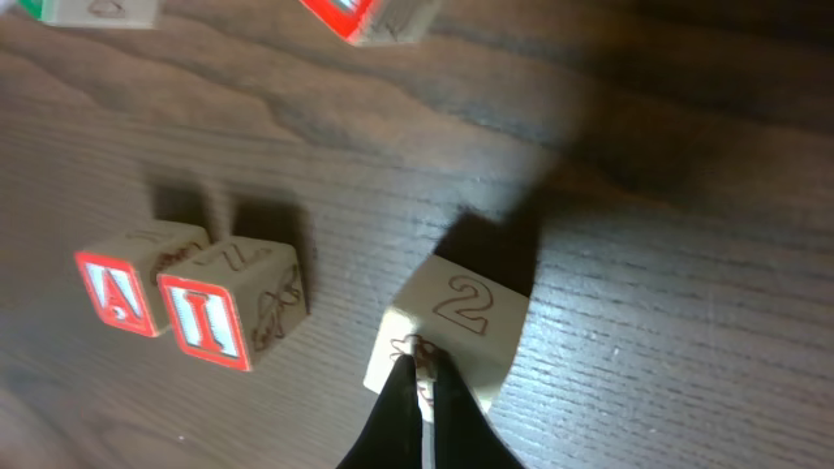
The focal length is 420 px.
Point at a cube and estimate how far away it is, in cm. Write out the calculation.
Pixel: (452, 312)
Edge pixels: (383, 315), (507, 373)
Span in pixels = √((507 - 383)² + (373 - 315)²) = 137 px
Actual span ≈ 3.1 cm
Depth = focal length · actual span / span in pixels = 420 · 3.1 / 137 = 9.5 cm
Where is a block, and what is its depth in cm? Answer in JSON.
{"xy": [232, 292], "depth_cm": 11.8}
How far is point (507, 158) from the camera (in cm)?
10.3
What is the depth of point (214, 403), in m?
0.201
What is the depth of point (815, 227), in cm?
8.4
